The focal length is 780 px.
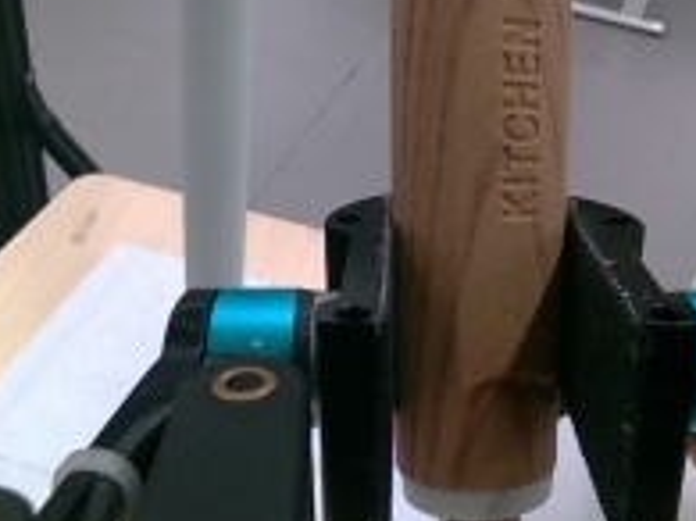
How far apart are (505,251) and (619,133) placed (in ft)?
7.032

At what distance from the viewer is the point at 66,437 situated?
0.469 metres

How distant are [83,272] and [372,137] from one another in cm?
142.1

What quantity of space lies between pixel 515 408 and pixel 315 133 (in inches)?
73.64

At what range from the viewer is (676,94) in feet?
7.623

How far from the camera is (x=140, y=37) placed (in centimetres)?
217.2

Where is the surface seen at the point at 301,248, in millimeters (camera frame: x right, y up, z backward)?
(-37, 11, -646)

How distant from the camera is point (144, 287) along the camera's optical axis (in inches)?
22.50

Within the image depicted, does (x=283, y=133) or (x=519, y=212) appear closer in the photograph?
(x=519, y=212)

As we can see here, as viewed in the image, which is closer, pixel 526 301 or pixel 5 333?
pixel 526 301

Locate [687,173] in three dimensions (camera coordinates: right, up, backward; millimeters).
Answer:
(891, 229, -1962)

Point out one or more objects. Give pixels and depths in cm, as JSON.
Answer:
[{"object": "wooden handle", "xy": [480, 137], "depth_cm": 8.7}]

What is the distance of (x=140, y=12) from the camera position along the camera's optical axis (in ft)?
7.512

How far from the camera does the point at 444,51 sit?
0.086 m

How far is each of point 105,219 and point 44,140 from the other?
769mm

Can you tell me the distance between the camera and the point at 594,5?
282.8 cm

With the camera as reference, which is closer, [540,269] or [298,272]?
[540,269]

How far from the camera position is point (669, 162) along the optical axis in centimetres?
199.3
